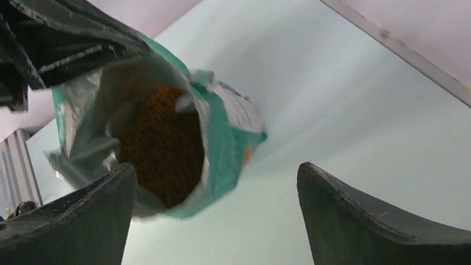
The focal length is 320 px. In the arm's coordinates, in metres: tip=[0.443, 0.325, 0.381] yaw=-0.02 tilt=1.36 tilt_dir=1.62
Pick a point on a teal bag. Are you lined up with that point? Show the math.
Teal bag: pixel (97, 100)
Spot straight below the gripper: (304, 249)
Gap right in the image ≈ -0.132 m
Gap up in the image ≈ 0.099 m
Image right, in the arm's axes = (cos(yaw), sin(yaw)) = (cos(-0.02), sin(-0.02)) = (1.000, -0.020)
Image up, in the arm's axes = (-sin(yaw), cos(yaw)) = (0.020, 1.000)
Move = gap right · image right + gap up · image up = -0.132 · (1.000, -0.020) + 0.099 · (0.020, 1.000) = (-0.130, 0.102) m
Goal = tip + move = (0.443, 0.325) + (-0.130, 0.102) = (0.313, 0.427) m
Distance to move = √((-0.130)² + 0.102²) = 0.165 m
Lined up (within 0.02 m)? 0.165 ≥ 0.02, so no
